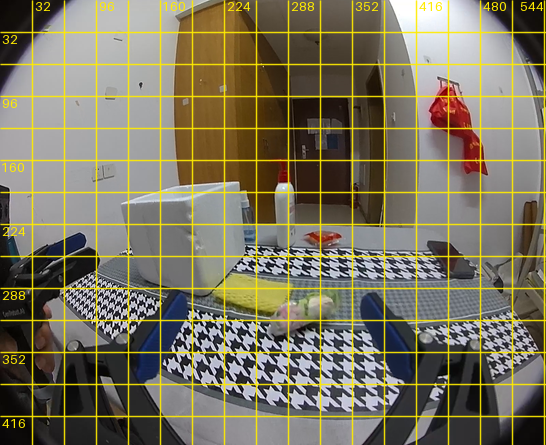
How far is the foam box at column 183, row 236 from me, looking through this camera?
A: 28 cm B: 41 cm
A

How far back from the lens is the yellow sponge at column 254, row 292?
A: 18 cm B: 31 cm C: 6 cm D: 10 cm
B

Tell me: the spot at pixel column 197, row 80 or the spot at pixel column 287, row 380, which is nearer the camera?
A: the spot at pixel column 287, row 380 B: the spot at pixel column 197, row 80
A

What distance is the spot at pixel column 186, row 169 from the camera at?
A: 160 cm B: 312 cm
A

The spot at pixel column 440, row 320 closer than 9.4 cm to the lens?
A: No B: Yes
A

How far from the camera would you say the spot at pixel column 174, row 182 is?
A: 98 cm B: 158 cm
B

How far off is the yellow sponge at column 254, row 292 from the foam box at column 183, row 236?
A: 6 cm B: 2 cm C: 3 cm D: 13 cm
D

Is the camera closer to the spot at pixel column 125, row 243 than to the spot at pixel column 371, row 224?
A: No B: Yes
B

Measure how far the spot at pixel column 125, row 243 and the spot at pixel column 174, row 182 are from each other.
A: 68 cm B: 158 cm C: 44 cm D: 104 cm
A

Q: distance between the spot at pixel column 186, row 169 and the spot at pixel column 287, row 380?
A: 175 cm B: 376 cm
A

